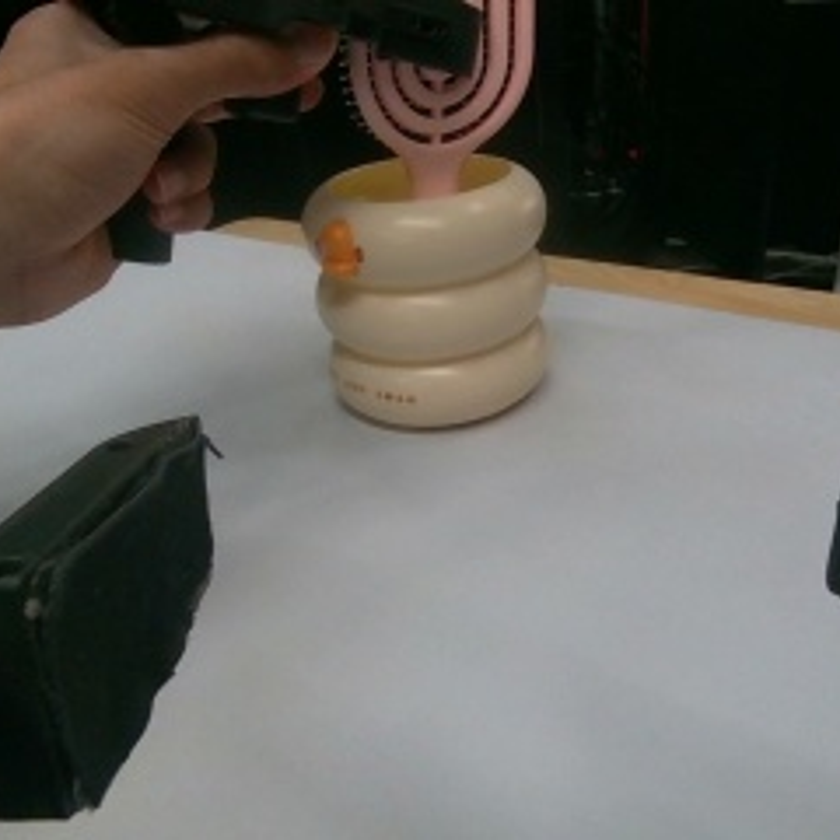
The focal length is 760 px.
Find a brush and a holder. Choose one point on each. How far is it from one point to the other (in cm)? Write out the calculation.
Brush: pixel (439, 89), depth ≈ 28.9 cm
Holder: pixel (432, 299), depth ≈ 29.9 cm
Offset in the image plane ≈ 7.9 cm
Depth offset = 29.9 - 28.9 = 1.0 cm
Distance = √(offset in the image plane² + depth offset²) = √(7.9² + 1.0²) = 8.0 cm
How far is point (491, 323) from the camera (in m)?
0.309
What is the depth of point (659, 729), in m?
0.196
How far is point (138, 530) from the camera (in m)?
0.078
